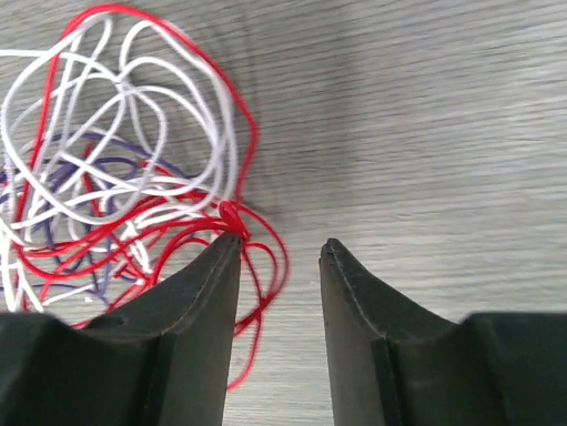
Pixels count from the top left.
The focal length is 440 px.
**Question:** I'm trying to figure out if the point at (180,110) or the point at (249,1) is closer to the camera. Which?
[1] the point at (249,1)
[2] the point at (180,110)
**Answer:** 1

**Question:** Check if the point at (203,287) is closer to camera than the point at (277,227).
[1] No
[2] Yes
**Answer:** 2

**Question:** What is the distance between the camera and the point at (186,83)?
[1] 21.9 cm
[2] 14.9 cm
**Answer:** 2

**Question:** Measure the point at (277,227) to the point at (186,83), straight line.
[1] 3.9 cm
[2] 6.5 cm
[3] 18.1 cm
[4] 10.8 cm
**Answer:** 2

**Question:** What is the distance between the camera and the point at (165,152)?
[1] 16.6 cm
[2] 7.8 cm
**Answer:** 1

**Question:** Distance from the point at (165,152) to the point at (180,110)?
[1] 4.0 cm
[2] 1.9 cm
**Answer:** 2

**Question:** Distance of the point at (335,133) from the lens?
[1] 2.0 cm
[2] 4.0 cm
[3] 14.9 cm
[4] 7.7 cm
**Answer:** 3

